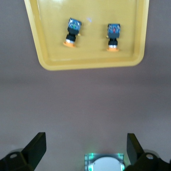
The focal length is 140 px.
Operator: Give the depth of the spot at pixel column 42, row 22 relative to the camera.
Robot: It's 42.4cm away.
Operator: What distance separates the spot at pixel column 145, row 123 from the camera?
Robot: 57.3cm, roughly.
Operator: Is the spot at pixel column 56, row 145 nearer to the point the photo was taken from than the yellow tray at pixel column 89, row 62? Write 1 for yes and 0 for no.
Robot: 0
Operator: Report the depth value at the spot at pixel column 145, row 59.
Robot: Close to 45.4cm.
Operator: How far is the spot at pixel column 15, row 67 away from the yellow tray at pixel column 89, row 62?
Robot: 25.3cm
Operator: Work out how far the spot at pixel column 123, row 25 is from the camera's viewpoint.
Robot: It's about 41.5cm away.
